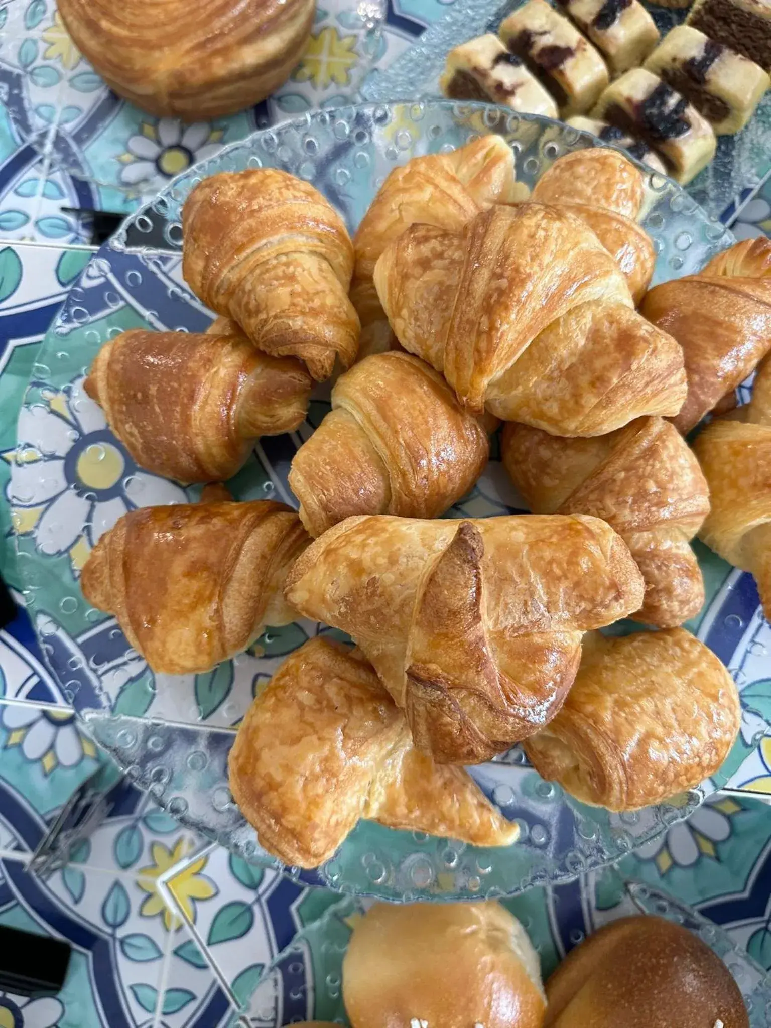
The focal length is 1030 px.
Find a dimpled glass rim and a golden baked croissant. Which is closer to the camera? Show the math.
Dimpled glass rim: at (369, 841), depth ≈ 40.9 cm
Golden baked croissant: at (468, 615), depth ≈ 31.6 cm
Compare the depths: 31.6 < 40.9
Closer: golden baked croissant
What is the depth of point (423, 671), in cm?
32.0
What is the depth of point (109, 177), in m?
0.504
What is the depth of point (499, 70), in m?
0.496
